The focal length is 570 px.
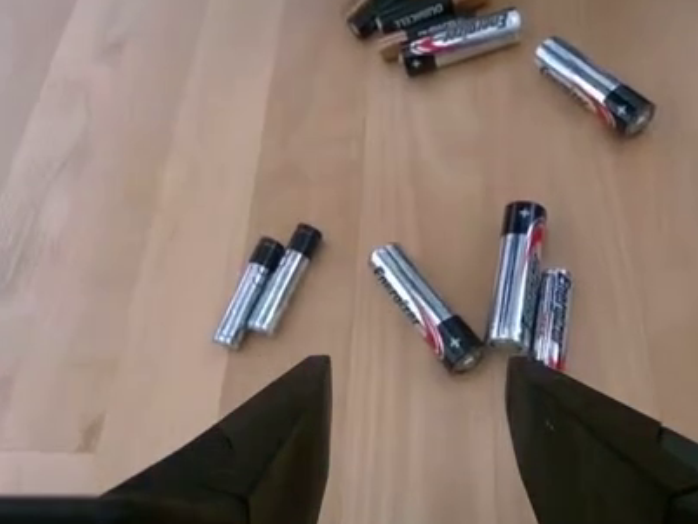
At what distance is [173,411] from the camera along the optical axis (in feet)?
0.661

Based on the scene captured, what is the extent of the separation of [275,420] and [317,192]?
0.527 feet

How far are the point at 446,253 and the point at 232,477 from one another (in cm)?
14.7

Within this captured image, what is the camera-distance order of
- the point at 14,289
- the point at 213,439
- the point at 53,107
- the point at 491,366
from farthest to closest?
the point at 53,107
the point at 14,289
the point at 491,366
the point at 213,439

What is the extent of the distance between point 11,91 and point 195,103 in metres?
0.131

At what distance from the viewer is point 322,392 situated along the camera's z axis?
88mm

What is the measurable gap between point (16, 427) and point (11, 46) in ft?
0.804

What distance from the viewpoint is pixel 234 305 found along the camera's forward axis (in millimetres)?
204

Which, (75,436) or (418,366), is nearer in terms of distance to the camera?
(418,366)

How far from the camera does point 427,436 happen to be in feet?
0.558

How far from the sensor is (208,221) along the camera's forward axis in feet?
0.780

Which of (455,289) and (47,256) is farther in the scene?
(47,256)

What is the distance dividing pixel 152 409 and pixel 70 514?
0.183 meters

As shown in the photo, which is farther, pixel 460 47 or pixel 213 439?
pixel 460 47

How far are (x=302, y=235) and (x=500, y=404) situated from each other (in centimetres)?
9.2

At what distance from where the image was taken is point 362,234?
211 mm

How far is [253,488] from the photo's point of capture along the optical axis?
0.058 metres

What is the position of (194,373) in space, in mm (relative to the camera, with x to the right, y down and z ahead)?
(-56, 41, 206)

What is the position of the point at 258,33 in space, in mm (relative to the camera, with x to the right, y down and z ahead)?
(-44, -113, 285)

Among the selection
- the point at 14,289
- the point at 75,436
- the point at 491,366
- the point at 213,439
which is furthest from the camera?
the point at 14,289

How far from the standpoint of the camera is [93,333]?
0.229 m

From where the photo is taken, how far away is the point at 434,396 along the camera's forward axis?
175 mm

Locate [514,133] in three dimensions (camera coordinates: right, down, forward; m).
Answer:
(0.063, -0.048, 0.211)
